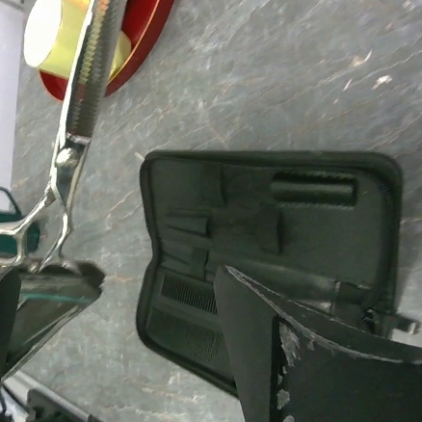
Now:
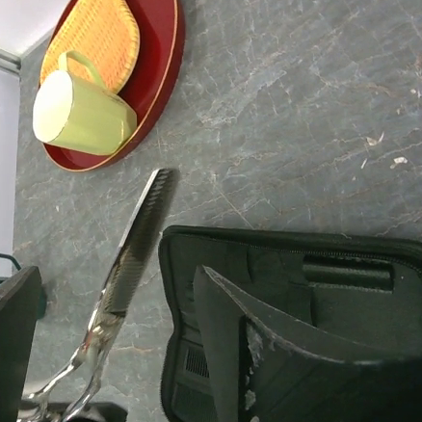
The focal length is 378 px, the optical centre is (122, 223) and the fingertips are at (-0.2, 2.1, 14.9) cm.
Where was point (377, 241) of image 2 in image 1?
[345, 155]
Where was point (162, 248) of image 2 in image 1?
[143, 174]
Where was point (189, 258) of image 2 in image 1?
[169, 185]
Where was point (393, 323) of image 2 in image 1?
[354, 240]
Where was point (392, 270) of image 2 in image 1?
[356, 184]
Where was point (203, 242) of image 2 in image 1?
[182, 165]
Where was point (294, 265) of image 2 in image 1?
[264, 184]
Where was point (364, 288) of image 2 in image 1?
[329, 205]
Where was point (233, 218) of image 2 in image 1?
[216, 146]
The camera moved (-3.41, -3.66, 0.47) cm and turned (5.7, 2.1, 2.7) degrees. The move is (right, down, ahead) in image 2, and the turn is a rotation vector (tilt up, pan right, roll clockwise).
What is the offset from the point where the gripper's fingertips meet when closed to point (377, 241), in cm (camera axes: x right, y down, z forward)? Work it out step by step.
Match in image 1: (345, 155)
Lens distortion: small
With the camera's turn undone = (345, 155) rotated by (-5.7, -2.1, -2.7) degrees = (321, 185)
Disparity in x = 321 − 377 = -56 px
Pixels from centre = 321 − 122 = 199 px
Depth = (focal length × move right − pixels from centre × move ahead) / disparity = (378 × (-3.41) − 199 × 0.47) / (-56) = (-1288.98 − 93.53) / (-56) = -1382.51 / (-56) = 24.7 cm
Right of the camera ≈ 16.9 cm
Down from the camera ≈ 1.2 cm
From the fingertips = (right, down, depth) − fingertips = (16.9, 1.2, 24.7) − (-0.2, 2.1, 14.9) = (17.1, -0.9, 9.8) cm
If I closed now, would that point be between the fingertips? no
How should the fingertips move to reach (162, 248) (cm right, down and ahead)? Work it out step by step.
Match in image 1: (143, 174)
Lens distortion: small
With the camera's turn undone = (143, 174) rotated by (-5.7, -2.1, -2.7) degrees = (128, 211)
Disparity in y = 211 − 248 = -37 px
Pixels from centre = 211 − 223 = -12 px
Depth = (focal length × move down − pixels from centre × move ahead) / disparity = (378 × (-3.66) − (-12) × 0.47) / (-37) = (-1383.48 − (-5.64)) / (-37) = -1377.84 / (-37) = 37.2 cm
Right of the camera = (x − centre x) × depth / focal length = (162 − 122) × 37.2 / 378 = 3.9 cm
Down from the camera = (y − centre y) × depth / focal length = (248 − 223) × 37.2 / 378 = 2.5 cm
From the fingertips = (right, down, depth) − fingertips = (3.9, 2.5, 37.2) − (-0.2, 2.1, 14.9) = (4.1, 0.4, 22.3) cm
If I closed now, would that point be between the fingertips? no
